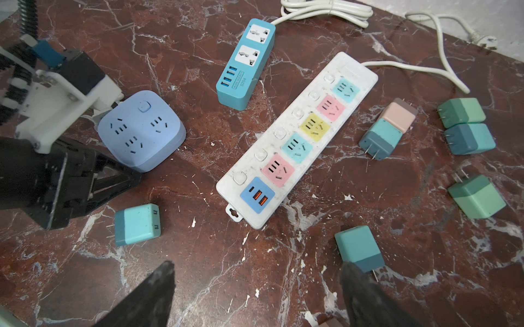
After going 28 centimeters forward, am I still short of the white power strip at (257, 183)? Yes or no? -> No.
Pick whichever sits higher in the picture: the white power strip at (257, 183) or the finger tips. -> The white power strip at (257, 183).
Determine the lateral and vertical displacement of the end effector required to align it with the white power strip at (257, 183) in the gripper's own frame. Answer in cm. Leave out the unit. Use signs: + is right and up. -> (+0.6, -4.4)
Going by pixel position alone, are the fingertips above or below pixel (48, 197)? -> Below.
